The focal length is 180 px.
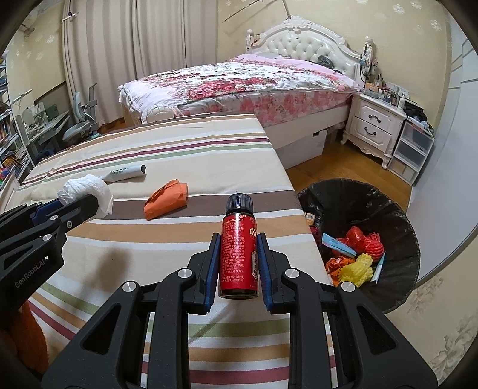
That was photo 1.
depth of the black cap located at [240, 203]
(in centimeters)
13 centimeters.
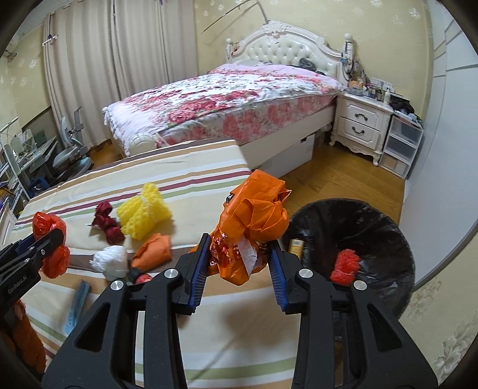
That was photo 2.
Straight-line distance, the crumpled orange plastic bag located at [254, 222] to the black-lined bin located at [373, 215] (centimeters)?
34 centimeters.
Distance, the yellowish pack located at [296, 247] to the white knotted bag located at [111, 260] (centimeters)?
28 centimeters.
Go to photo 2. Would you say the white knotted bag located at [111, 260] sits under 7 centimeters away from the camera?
No.
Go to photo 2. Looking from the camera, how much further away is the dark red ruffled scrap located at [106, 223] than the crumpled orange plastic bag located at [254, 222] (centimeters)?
10 centimeters.
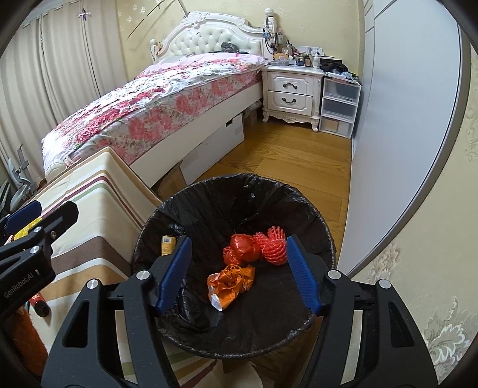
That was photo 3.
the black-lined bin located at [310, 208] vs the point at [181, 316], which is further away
The black-lined bin located at [310, 208].
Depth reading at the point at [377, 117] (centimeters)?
60 centimeters.
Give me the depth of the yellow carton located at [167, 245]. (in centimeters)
26 centimeters.
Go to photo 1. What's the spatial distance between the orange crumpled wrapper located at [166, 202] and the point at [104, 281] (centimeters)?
11 centimeters.
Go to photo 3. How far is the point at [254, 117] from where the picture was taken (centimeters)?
162 centimeters.
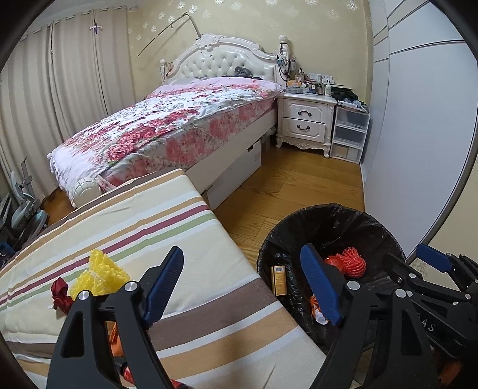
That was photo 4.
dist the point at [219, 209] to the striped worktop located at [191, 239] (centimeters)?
98 centimeters.
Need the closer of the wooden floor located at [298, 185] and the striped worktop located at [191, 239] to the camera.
The striped worktop.
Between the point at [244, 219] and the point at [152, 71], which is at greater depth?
The point at [152, 71].
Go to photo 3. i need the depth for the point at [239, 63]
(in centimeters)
112 centimeters.
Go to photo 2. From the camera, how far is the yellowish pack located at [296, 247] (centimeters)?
30 centimeters.
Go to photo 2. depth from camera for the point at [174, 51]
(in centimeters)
217 centimeters.
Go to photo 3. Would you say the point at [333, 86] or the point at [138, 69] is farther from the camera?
The point at [138, 69].
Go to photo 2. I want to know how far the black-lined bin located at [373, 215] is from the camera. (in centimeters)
30 centimeters.
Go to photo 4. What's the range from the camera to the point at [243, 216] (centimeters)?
112 centimeters.
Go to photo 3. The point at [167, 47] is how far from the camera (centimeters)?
184 centimeters.
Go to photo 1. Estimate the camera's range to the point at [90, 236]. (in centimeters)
17 centimeters.
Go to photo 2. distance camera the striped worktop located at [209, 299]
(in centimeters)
16 centimeters.
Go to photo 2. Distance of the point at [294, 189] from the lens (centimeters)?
122 centimeters.
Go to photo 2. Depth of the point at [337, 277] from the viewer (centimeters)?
30 centimeters.
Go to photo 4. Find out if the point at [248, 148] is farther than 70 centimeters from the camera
Yes.
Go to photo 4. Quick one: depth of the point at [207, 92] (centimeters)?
123 centimeters.
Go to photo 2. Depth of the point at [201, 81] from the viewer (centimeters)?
139 centimeters.
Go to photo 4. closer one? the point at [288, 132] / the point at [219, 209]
The point at [219, 209].
